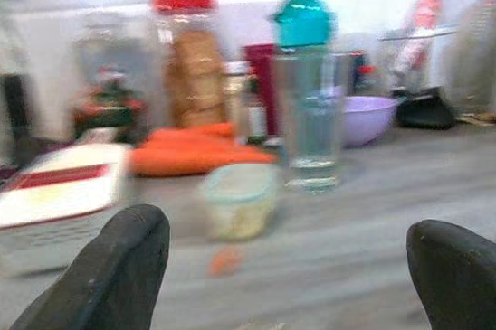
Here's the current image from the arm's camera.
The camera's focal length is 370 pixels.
- Hey, how wide's the small lidded tub?
a) 4cm
b) 7cm
- b
